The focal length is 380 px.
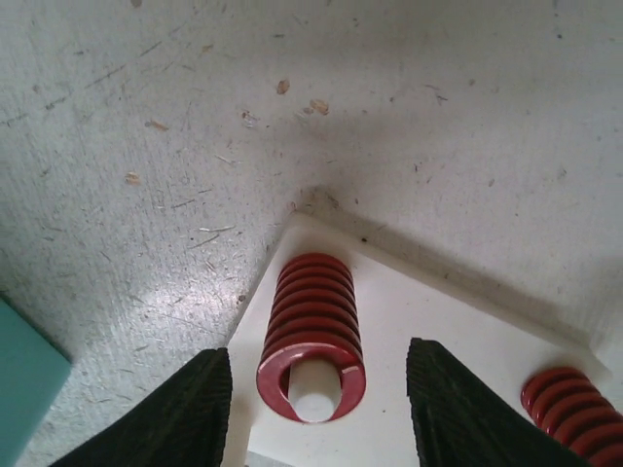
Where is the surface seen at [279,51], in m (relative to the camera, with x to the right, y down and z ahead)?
(-0.010, -0.062, 0.130)

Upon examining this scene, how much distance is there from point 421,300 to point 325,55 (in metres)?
0.10

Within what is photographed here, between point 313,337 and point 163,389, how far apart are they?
1.59 inches

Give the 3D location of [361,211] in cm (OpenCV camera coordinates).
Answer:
(2.1, -0.8, 15.3)

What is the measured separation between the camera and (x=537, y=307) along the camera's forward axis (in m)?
0.17

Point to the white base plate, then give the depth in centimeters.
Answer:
(427, 310), 15.7 centimeters

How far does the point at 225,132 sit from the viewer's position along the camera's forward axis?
0.14 m

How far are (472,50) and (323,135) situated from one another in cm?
5.9

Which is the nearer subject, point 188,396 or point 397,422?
point 188,396

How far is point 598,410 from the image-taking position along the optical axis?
142mm

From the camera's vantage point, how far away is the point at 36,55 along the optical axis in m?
0.13

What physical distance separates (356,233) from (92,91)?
112 mm

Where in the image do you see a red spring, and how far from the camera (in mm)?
(310, 310), 108 mm

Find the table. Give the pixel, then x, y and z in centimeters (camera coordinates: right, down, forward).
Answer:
(146, 146), at (-6.1, -3.2, 14.3)

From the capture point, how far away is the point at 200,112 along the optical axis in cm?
13.8

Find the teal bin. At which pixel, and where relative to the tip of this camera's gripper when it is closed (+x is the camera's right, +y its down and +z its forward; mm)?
(23, 371), offset (-123, 27, 64)

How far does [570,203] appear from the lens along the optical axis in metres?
0.15

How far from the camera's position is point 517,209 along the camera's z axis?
15.3cm

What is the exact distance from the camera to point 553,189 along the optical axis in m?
0.15

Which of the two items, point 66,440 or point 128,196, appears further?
point 66,440

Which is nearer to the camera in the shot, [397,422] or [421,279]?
[421,279]

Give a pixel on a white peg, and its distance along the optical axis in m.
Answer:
(312, 400), 0.092 m
